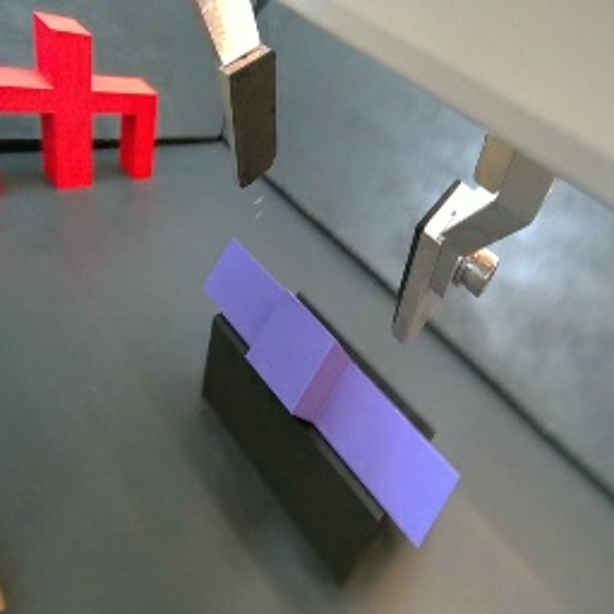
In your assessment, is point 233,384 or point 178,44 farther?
point 178,44

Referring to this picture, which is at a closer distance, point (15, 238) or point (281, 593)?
point (281, 593)

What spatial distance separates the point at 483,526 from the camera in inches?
9.74

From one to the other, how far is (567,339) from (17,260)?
0.456m

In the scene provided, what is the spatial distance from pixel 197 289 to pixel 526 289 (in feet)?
1.016

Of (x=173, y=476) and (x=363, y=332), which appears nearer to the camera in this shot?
(x=173, y=476)

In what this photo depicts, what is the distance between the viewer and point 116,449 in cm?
20.1

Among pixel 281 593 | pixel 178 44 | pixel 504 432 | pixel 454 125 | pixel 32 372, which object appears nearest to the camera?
pixel 281 593

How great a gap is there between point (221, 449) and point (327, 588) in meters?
0.081

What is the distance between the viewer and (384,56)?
73 mm

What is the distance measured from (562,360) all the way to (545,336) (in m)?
0.021

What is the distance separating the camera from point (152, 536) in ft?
0.591

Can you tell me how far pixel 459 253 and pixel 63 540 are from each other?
0.610ft

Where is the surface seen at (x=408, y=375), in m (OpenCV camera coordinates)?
(0.095, 0.043, 0.326)

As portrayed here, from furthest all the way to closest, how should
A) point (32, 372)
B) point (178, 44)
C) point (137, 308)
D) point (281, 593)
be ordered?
1. point (178, 44)
2. point (137, 308)
3. point (32, 372)
4. point (281, 593)

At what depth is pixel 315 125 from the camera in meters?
0.484

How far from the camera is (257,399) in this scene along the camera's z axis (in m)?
0.206

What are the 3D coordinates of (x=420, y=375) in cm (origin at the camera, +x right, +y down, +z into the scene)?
(10.7, 4.4, 33.2)

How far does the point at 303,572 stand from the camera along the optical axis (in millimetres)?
192

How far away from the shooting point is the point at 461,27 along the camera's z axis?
0.062 meters

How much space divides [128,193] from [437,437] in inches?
12.91

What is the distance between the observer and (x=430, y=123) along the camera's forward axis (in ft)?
1.441

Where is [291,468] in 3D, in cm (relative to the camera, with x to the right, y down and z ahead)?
(-0.4, 6.3, 19.9)
